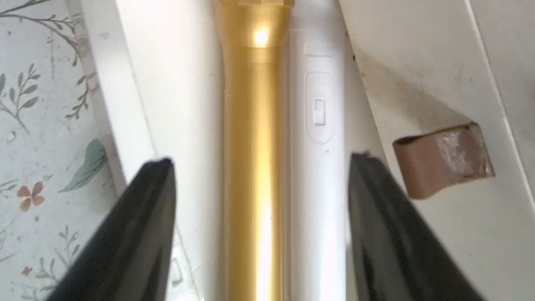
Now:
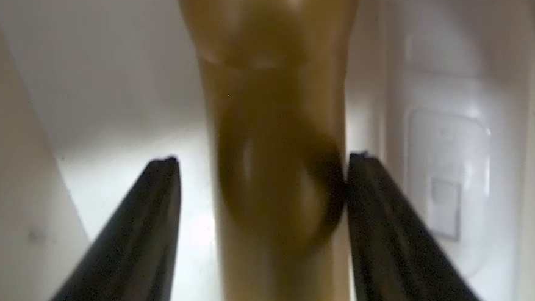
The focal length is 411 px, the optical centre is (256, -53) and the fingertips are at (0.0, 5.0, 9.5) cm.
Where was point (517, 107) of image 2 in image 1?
[343, 64]
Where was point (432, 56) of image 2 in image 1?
[314, 50]
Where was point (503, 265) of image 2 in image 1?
[339, 135]
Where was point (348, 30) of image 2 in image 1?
[286, 39]
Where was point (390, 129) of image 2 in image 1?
[297, 80]
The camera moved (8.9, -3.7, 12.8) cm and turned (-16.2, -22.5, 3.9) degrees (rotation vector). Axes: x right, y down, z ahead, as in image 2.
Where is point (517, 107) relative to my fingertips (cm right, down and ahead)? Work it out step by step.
In image 1: (343, 64)
Lens distortion: small
Corrected for the turn = (343, 64) rotated by (16.2, 22.5, -3.9) degrees = (536, -60)
Shift in y = -60 − 107 = -167 px
Pixels from centre = -60 − (-53) = -7 px
Depth = (focal length × move down − pixels from centre × move ahead) / shift = (411 × (-3.7) − (-7) × 12.8) / (-167) = (-1520.7 − (-89.6)) / (-167) = -1431.1 / (-167) = 8.6 cm
Right of the camera ≈ 5.4 cm
Down from the camera ≈ 3.1 cm
From the fingertips = (right, down, depth) − fingertips = (5.4, 3.1, 8.6) − (0.0, 5.0, 9.5) = (5.4, -1.9, -0.9) cm
Between the fingers? no
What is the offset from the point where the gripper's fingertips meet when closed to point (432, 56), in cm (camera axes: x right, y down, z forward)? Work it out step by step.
In image 1: (314, 50)
Lens distortion: small
Corrected for the turn = (314, 50) rotated by (16.2, 22.5, -3.9) degrees = (498, -74)
Shift in y = -74 − 56 = -130 px
Pixels from centre = -74 − (-53) = -21 px
Depth = (focal length × move down − pixels from centre × move ahead) / shift = (411 × (-3.7) − (-21) × 12.8) / (-130) = (-1520.7 − (-268.8)) / (-130) = -1251.9 / (-130) = 9.6 cm
Right of the camera ≈ 4.1 cm
Down from the camera ≈ 2.4 cm
From the fingertips = (right, down, depth) − fingertips = (4.1, 2.4, 9.6) − (0.0, 5.0, 9.5) = (4.1, -2.6, 0.1) cm
Between the fingers? no
